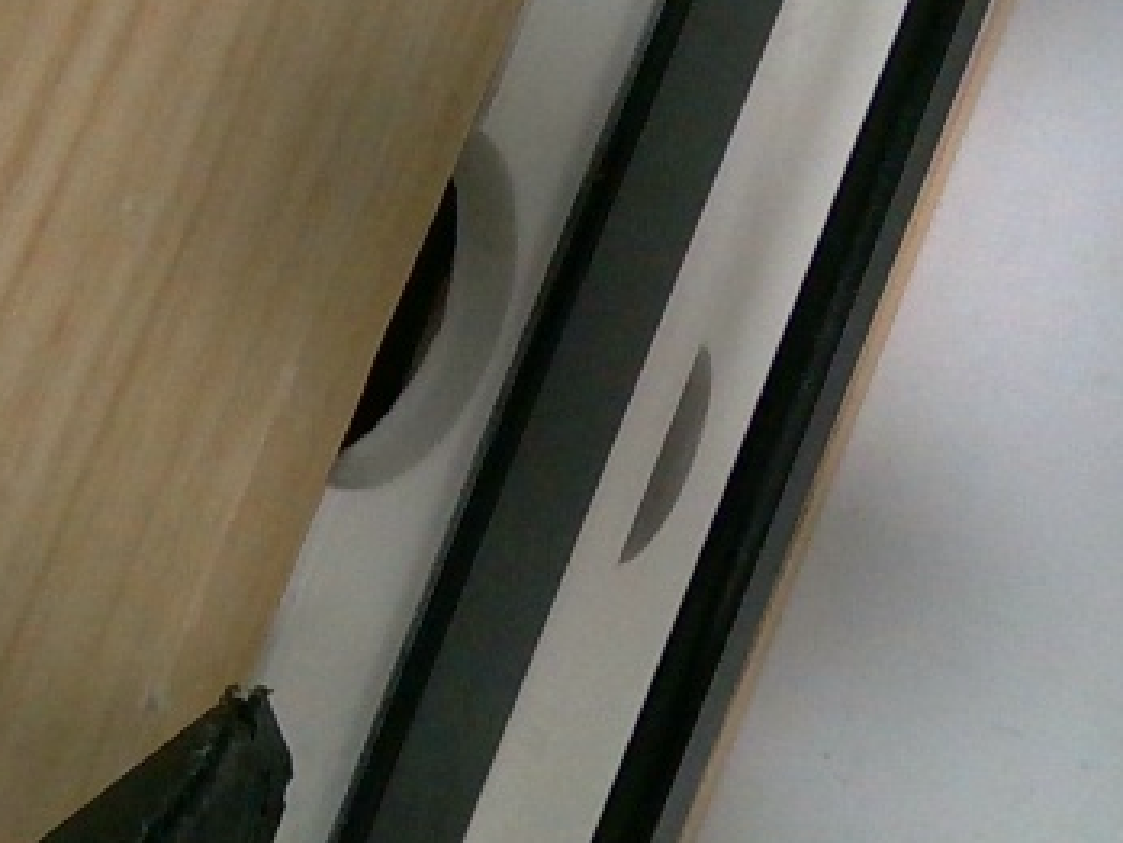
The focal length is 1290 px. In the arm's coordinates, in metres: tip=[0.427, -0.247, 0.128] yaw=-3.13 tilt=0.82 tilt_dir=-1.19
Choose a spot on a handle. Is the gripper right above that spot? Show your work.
Handle: at (902, 130)
Going straight down, the gripper lands at: (1017, 732)
Offset right in the picture ≈ 0.005 m, ignoring height (the point only appears left of the landing spot because of the viewpoint)
Offset up in the picture ≈ 0.071 m
Picture right, in the arm's axes = (cos(yaw), sin(yaw)) = (cos(-3.13), sin(-3.13)) = (-1.000, -0.012)
Picture up, in the arm's axes = (-sin(yaw), cos(yaw)) = (0.012, -1.000)
Move = offset right × picture right + offset up × picture up = 0.005 × (-1.000, -0.012) + 0.071 × (0.012, -1.000) = (-0.004, -0.071) m
Goal = tip + move = (0.427, -0.247) + (-0.004, -0.071) = (0.423, -0.318) m
Length of the move = √((-0.004)² + (-0.071)²) = 0.071 m
Lined up (within 0.02 m)? 0.071 ≥ 0.02, so no
